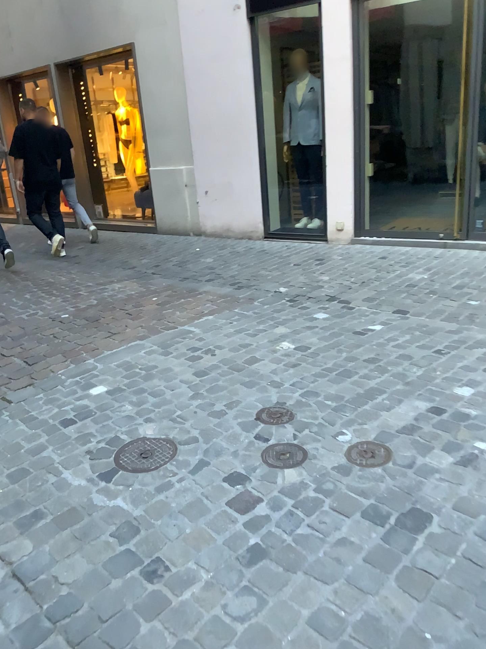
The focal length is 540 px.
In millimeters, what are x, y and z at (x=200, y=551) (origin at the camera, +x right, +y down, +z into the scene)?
(-132, 701, 1682)

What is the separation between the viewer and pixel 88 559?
1.71 m

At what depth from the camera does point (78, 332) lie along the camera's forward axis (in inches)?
145

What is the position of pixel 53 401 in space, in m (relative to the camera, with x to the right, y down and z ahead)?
(-0.96, 0.39, 2.73)

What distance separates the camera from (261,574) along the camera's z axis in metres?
1.58

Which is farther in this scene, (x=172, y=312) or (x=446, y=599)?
(x=172, y=312)

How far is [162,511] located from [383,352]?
5.29 ft

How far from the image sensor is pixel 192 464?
83.3 inches

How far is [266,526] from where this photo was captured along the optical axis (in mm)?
1759

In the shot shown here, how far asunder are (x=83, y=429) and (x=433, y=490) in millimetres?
1495

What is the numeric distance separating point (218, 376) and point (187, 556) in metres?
1.27

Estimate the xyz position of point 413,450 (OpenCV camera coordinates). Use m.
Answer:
(0.66, 0.48, 2.08)

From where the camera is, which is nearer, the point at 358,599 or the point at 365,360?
the point at 358,599

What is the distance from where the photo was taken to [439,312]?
3.60 metres

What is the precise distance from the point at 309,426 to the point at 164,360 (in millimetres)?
1112

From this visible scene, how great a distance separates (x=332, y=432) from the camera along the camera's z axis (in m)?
2.25

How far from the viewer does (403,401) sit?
8.04 feet

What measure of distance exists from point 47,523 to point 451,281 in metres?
3.46

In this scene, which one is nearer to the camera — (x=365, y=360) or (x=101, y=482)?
(x=101, y=482)

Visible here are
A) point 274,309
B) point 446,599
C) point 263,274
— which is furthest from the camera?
point 263,274

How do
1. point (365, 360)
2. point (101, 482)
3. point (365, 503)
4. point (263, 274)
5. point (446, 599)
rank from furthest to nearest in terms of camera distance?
1. point (263, 274)
2. point (365, 360)
3. point (101, 482)
4. point (365, 503)
5. point (446, 599)

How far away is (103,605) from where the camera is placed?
154 centimetres

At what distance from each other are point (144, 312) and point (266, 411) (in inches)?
71.5
